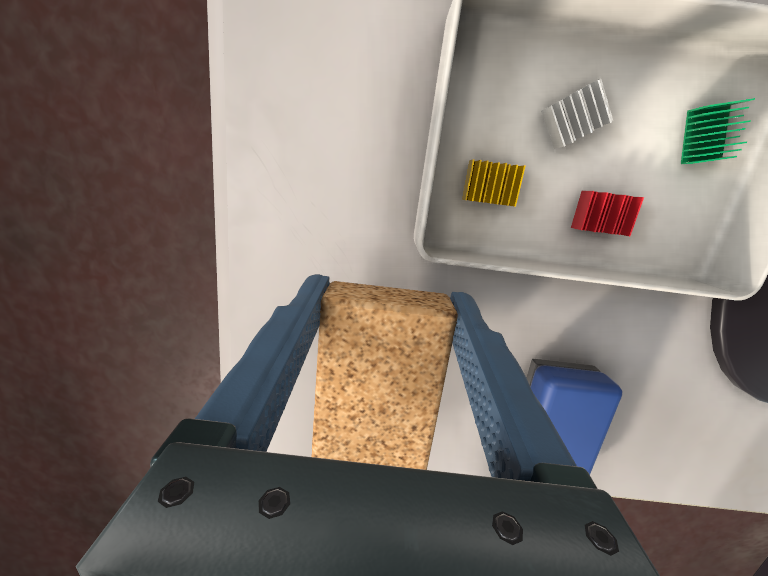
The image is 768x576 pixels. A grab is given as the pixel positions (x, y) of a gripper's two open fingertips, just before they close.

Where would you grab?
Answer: [[559, 75], [586, 154]]

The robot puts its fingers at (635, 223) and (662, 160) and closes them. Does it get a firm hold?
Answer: No

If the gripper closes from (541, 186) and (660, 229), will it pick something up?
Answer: Yes

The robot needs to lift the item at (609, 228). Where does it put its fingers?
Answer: [[540, 194], [661, 222]]

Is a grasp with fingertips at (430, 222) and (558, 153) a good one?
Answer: No

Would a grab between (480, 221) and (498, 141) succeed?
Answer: Yes

